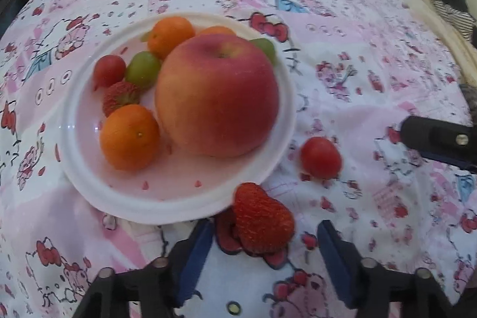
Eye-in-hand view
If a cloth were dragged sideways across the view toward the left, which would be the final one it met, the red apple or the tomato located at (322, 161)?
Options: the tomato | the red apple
the red apple
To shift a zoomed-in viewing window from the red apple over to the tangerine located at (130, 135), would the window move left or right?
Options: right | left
left
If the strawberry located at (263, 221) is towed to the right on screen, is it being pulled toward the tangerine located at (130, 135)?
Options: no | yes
no
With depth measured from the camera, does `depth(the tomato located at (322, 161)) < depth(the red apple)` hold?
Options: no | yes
no
